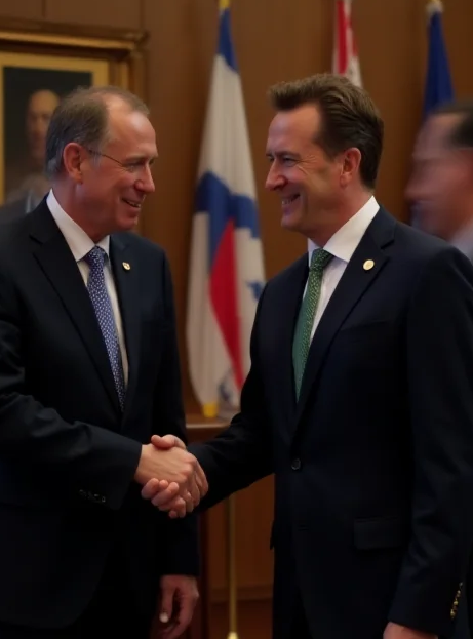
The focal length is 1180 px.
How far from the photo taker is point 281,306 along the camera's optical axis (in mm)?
2544

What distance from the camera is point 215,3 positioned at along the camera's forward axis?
6.26 meters

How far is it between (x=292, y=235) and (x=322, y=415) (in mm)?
4325

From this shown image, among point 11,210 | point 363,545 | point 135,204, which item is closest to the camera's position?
point 363,545

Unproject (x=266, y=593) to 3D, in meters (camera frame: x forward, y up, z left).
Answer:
(6.40, -1.50, -0.16)

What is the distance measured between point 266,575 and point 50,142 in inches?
163

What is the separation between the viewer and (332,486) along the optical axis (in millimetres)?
2260

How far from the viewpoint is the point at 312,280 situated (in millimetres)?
2477

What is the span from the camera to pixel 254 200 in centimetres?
616

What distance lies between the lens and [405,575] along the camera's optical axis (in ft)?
6.98

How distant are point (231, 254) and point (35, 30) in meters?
1.48

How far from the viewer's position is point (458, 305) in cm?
218

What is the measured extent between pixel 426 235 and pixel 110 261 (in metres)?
0.76

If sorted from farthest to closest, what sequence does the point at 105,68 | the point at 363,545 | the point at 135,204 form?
the point at 105,68, the point at 135,204, the point at 363,545

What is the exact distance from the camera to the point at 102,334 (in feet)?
8.34

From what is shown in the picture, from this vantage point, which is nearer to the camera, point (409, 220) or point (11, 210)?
point (11, 210)

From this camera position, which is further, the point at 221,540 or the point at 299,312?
the point at 221,540

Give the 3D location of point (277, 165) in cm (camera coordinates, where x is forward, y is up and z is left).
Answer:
(253, 33, -9)

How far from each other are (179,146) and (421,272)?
414 cm

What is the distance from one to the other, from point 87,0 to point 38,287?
386 centimetres

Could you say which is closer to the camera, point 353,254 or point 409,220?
point 353,254

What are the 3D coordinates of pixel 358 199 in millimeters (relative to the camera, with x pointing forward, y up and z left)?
(2480, 252, -256)

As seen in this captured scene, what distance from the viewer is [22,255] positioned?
99.6 inches
